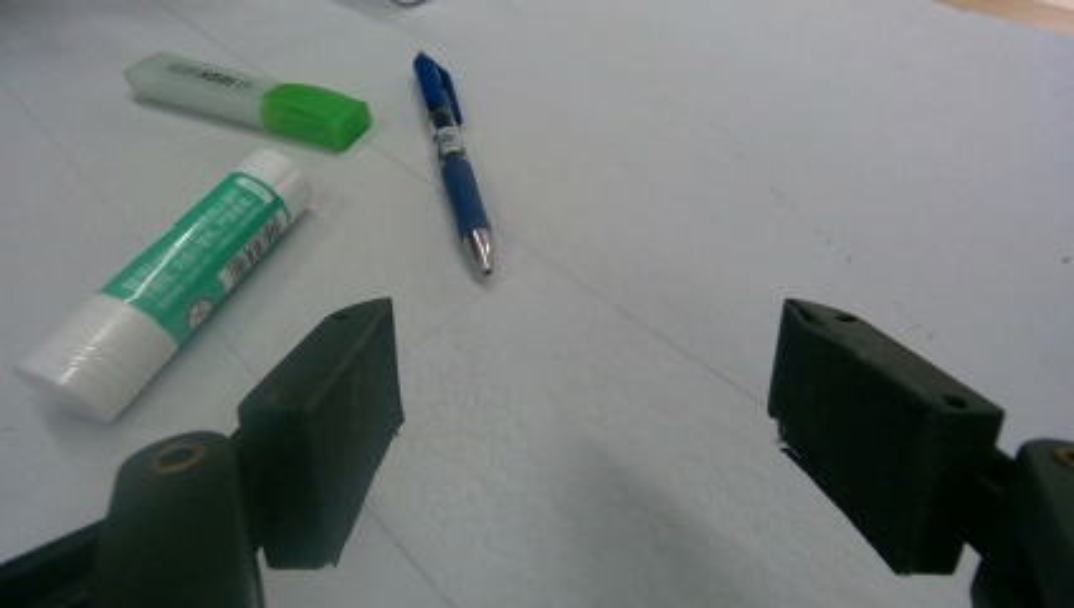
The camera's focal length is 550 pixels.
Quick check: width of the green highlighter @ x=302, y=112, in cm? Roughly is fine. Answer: 2 cm, roughly.
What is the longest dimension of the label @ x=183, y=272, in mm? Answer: close to 55 mm
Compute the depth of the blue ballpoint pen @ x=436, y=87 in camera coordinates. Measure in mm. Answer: 246 mm or so.
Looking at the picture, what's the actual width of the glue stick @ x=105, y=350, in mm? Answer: About 24 mm across.
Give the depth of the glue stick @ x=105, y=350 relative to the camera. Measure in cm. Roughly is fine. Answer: About 14 cm.
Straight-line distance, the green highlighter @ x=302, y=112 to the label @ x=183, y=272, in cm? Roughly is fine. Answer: 10 cm or so.
